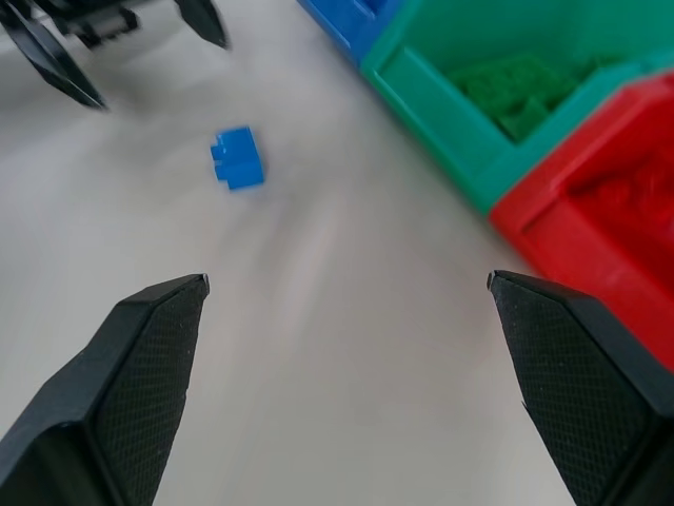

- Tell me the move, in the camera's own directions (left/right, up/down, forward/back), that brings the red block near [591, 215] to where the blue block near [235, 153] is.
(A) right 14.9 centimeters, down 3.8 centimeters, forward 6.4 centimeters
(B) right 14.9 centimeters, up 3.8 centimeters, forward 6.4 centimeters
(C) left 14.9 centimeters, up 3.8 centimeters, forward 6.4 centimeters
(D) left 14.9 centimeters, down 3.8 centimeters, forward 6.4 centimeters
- C
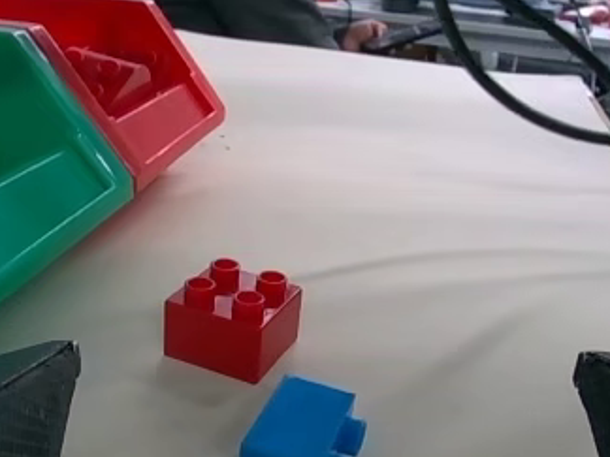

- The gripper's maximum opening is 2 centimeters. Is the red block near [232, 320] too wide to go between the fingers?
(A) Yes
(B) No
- A
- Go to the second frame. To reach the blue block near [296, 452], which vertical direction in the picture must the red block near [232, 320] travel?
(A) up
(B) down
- B
